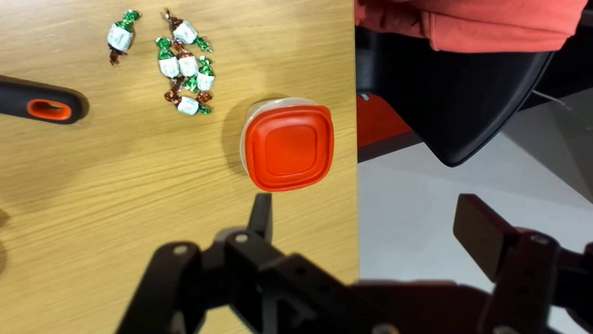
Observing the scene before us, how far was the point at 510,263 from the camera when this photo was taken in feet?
0.312

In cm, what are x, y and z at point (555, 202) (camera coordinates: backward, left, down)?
(-120.3, -90.5, 12.0)

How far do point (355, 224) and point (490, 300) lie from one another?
23.53 inches

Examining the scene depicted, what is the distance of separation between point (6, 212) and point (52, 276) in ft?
0.384

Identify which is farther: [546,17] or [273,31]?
[546,17]

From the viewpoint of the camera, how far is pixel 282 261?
9.5 cm

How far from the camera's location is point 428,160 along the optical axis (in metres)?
1.505

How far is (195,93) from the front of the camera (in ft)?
1.405

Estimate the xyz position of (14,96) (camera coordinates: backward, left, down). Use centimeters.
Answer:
(-33.9, 28.4, -7.1)

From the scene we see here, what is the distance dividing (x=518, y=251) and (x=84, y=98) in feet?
1.421

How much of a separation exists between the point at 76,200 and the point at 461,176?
1.342 m

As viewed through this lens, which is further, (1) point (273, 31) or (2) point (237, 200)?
(2) point (237, 200)

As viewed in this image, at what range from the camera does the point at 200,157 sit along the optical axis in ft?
1.557

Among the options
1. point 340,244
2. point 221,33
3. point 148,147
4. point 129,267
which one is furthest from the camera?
point 340,244

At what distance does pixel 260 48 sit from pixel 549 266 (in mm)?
401

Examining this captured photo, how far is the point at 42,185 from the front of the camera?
1.366ft

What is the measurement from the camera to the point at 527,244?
111 mm

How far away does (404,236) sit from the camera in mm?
1199

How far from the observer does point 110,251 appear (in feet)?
1.622

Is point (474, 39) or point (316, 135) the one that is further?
point (474, 39)

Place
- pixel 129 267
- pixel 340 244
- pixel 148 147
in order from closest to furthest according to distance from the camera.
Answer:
pixel 148 147 < pixel 129 267 < pixel 340 244

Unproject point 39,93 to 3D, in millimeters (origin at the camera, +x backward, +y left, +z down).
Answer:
(-348, 266, -76)

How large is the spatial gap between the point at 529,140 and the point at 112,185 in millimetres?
1638
